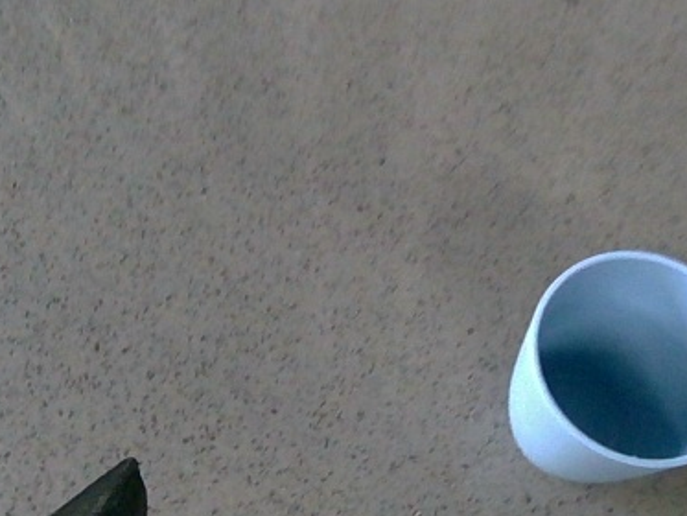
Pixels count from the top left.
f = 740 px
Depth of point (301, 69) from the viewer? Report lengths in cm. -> 43.9 cm, roughly.
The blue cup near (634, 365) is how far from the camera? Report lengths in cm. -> The depth is 31.3 cm.
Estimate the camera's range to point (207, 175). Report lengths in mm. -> The depth is 404 mm.
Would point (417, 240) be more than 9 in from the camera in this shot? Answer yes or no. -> yes
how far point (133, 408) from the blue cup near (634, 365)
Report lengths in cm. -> It's about 22.8 cm.
